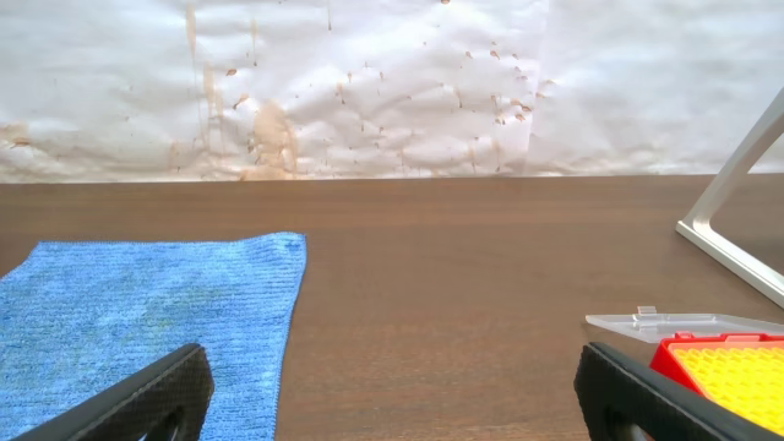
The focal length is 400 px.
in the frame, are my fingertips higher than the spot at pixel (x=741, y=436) yes
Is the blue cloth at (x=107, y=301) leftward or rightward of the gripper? left
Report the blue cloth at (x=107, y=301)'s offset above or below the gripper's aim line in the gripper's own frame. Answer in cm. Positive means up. -15.4
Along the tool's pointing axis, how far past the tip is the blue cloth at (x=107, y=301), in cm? 20.5
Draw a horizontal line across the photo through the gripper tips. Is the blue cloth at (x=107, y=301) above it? yes
